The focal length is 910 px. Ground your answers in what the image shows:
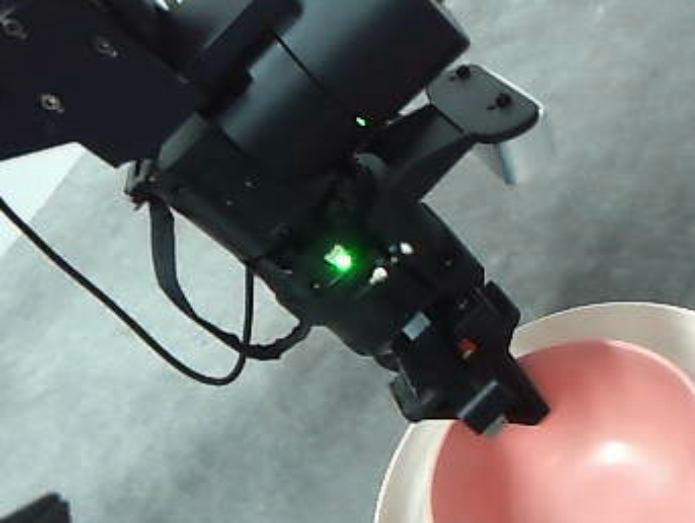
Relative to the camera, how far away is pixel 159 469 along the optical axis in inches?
22.56

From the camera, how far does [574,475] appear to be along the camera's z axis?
15.84 inches

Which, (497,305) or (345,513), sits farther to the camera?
(345,513)

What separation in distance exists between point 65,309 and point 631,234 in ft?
1.544

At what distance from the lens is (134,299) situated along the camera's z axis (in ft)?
2.327

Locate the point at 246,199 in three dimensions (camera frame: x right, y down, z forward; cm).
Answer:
(-3.3, -2.0, 30.6)

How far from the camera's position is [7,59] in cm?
26.7

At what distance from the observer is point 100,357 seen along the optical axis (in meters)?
0.686

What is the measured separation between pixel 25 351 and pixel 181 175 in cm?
50.3

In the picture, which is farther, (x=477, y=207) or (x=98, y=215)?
(x=98, y=215)

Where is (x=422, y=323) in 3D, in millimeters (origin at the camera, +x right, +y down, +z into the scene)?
(28, 23, 341)

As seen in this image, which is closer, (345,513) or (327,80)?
(327,80)

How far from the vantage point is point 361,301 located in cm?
33.1

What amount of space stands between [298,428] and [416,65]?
295 mm

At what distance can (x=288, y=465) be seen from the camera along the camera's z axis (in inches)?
20.27

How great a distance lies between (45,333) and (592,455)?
49.4cm

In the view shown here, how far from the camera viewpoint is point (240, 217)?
0.309m

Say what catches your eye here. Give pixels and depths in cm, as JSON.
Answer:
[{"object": "bowl", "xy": [572, 507], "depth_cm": 39.4}]
